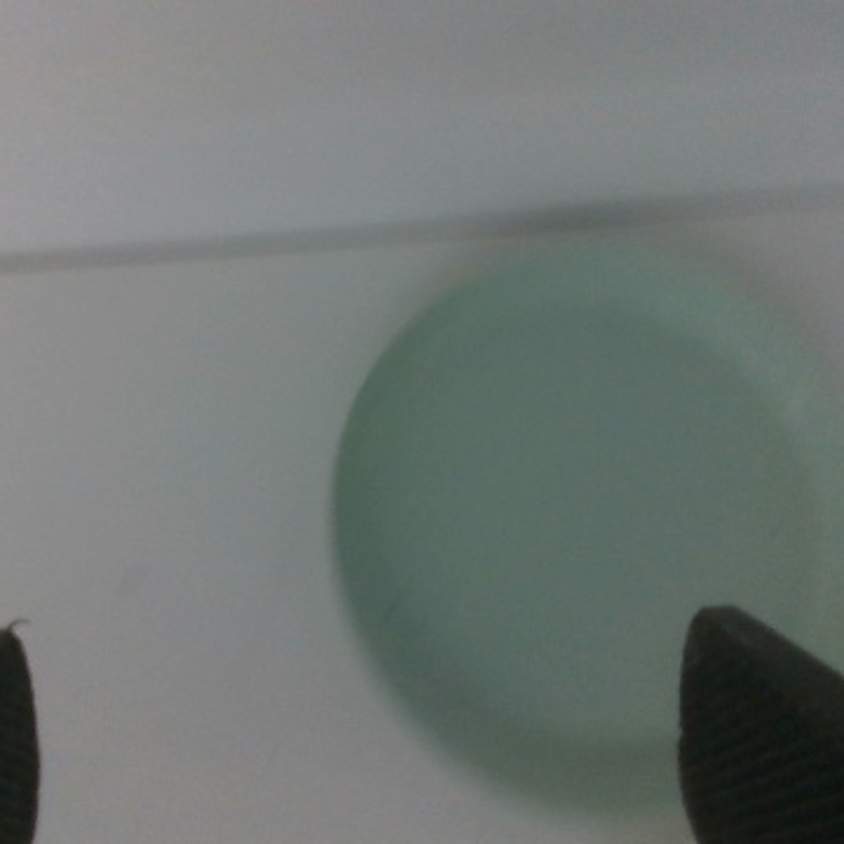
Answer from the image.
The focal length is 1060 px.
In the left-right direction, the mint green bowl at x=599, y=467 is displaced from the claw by 0.094 metres right.
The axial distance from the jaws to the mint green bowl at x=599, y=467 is 0.245 metres.
